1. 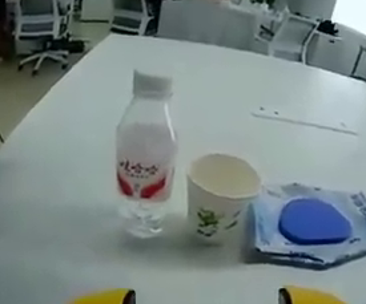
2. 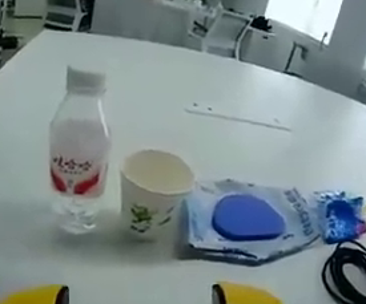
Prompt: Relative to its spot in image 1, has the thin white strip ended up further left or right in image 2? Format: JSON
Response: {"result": "left"}

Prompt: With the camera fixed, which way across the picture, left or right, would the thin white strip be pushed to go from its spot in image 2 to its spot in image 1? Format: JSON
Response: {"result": "right"}

